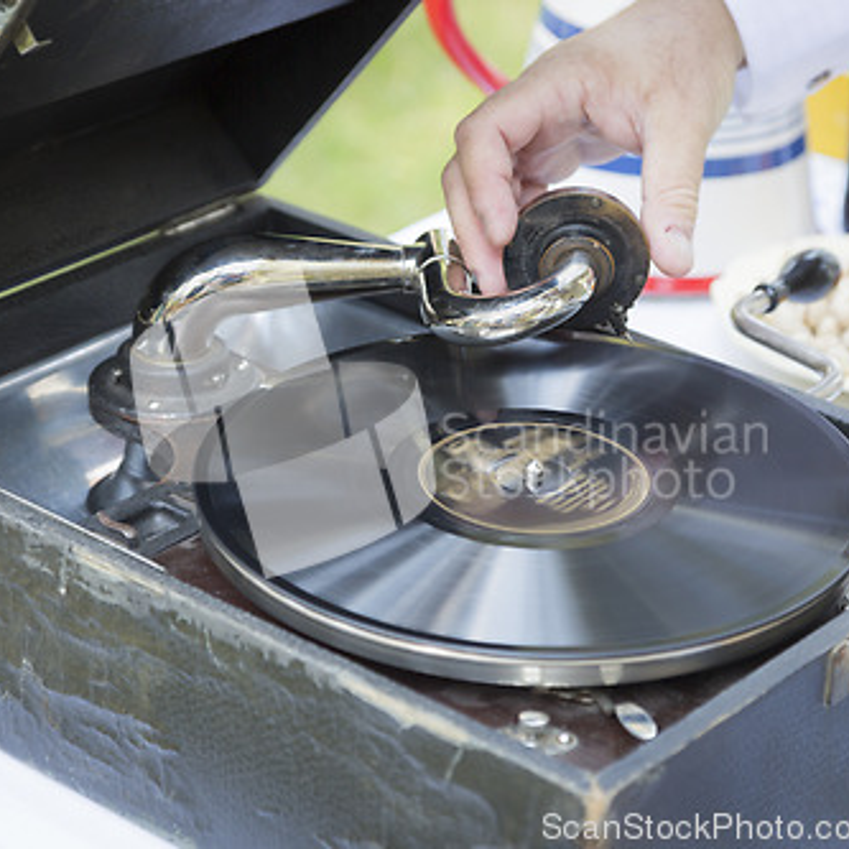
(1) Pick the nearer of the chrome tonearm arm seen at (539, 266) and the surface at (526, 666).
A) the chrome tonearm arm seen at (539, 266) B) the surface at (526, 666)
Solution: B
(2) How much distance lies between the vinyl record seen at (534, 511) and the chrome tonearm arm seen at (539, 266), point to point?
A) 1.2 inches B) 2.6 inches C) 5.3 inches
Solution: C
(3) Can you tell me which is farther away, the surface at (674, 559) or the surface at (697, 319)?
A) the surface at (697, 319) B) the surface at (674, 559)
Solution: A
